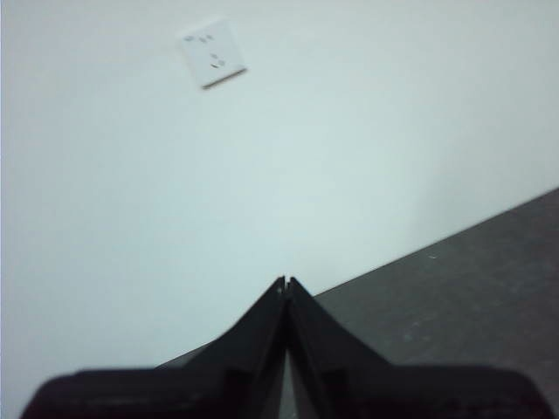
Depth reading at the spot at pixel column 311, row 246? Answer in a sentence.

It's about 78.2 centimetres away.

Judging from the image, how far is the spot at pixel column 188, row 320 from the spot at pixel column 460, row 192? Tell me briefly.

Approximately 60.0 centimetres.

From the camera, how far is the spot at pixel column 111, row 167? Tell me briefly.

About 68.8 centimetres.

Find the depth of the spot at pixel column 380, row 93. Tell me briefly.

71.6 centimetres from the camera.

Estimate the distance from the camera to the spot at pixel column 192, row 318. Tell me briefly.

Around 78.8 centimetres.

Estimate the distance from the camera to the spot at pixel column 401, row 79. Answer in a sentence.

It's 71.5 centimetres away.

